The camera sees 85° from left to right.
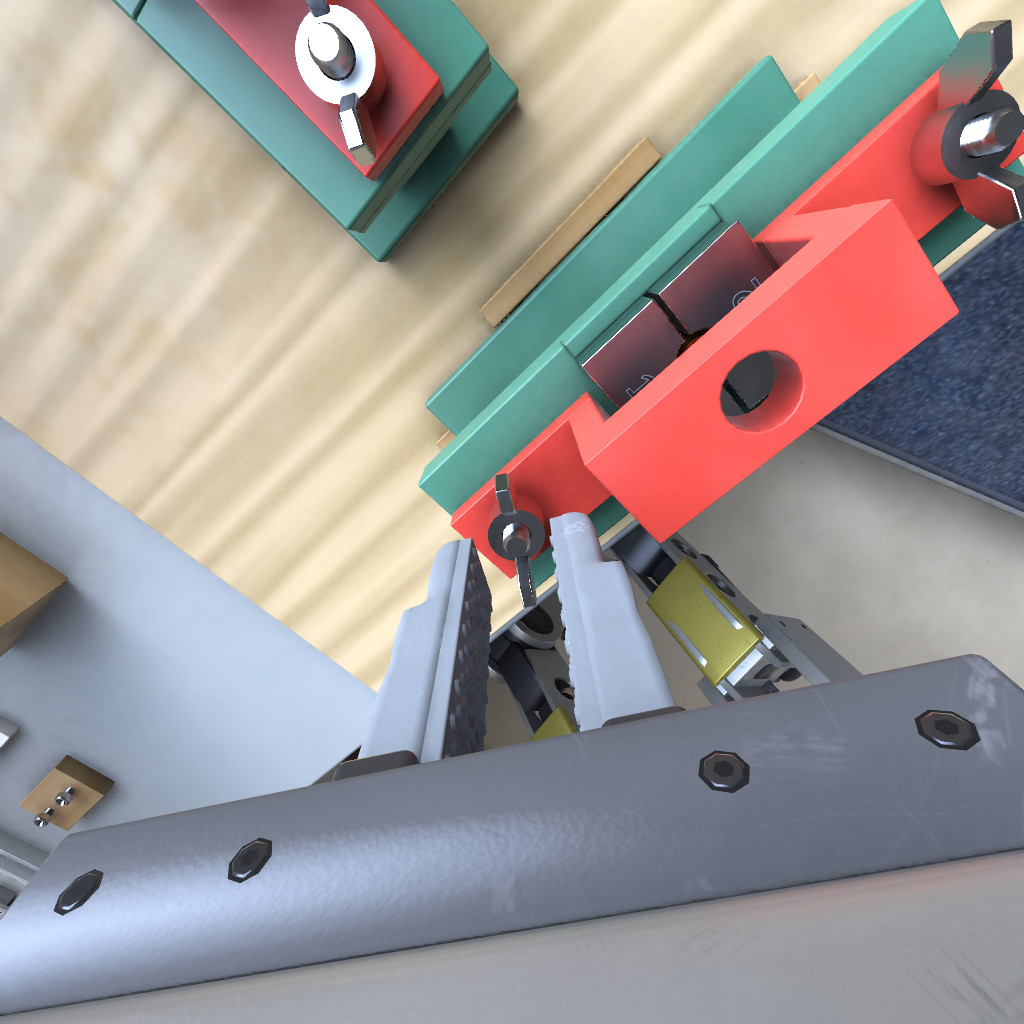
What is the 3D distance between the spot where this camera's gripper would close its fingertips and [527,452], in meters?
0.035

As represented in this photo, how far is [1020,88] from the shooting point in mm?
207

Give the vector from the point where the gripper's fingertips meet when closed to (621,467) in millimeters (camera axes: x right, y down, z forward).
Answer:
(23, -23, -27)

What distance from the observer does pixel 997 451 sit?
1000mm

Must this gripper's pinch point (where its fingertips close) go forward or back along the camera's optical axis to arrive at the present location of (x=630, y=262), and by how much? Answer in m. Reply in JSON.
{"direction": "forward", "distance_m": 0.069}

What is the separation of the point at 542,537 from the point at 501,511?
0.019m

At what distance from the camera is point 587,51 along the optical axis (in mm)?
203

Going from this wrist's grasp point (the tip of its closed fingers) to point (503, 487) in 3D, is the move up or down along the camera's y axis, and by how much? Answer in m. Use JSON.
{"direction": "up", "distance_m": 0.019}

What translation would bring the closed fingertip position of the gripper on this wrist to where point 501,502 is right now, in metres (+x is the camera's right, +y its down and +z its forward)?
(-0.005, -0.015, -0.002)

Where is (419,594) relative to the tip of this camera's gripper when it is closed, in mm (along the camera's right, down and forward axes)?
(-52, 32, 147)

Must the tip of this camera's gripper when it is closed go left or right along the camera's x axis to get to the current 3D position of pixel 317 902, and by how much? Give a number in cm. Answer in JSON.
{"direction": "left", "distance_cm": 2.1}

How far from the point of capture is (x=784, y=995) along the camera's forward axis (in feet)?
0.123

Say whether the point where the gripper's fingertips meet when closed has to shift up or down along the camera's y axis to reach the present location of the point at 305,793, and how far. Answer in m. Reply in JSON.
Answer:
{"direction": "down", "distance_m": 0.021}

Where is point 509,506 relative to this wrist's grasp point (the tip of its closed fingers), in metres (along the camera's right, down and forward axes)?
(-0.003, -0.014, -0.002)

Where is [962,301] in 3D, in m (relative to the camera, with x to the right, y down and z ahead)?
(0.727, -0.340, 0.897)

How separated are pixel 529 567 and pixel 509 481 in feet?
0.094

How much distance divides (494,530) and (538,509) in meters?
0.016

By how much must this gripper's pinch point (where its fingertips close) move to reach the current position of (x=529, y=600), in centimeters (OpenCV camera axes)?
(0.3, 1.3, 1.0)

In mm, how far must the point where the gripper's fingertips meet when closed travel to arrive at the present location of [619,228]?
144

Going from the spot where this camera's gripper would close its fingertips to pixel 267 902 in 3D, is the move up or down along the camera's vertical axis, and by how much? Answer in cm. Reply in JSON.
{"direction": "down", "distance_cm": 2.6}
